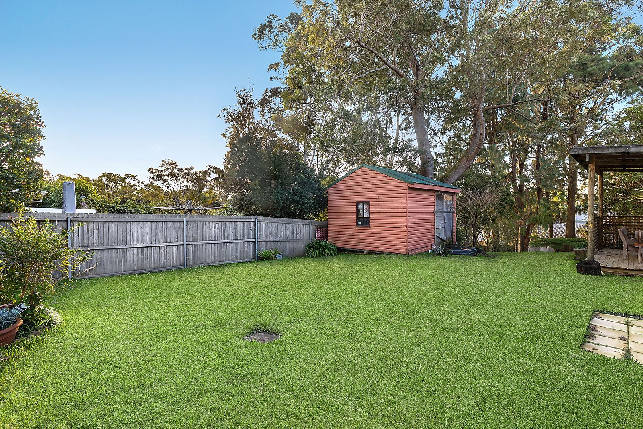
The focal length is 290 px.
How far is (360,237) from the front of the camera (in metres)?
11.4

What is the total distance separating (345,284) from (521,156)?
52.8ft

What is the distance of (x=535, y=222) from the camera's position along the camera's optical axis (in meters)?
15.3

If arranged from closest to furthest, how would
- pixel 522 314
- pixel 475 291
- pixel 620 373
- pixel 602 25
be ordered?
1. pixel 620 373
2. pixel 522 314
3. pixel 475 291
4. pixel 602 25

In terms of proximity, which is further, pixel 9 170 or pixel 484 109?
pixel 484 109

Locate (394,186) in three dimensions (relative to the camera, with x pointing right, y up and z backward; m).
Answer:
(2.65, 1.02, -10.47)

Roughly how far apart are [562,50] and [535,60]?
1037 mm

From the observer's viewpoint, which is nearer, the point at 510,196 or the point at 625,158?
the point at 625,158

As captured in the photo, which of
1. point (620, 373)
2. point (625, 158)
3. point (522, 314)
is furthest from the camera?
point (625, 158)

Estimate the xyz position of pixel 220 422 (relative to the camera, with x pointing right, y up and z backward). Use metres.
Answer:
(-0.71, -1.46, -2.03)

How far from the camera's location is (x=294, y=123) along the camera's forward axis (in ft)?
62.2

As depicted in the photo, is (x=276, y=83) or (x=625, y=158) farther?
(x=276, y=83)

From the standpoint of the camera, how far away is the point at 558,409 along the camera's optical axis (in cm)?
211

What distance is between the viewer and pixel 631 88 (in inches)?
526

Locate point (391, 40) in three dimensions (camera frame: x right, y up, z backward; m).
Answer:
(3.40, 8.46, -14.03)

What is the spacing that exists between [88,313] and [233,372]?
3.08m

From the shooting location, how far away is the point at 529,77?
13789 millimetres

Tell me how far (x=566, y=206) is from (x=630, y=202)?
517cm

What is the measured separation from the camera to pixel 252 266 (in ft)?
27.6

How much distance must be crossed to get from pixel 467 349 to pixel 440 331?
51cm

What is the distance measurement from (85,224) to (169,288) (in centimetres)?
264

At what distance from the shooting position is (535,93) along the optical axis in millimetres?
16500

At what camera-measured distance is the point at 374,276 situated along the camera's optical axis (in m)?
6.94
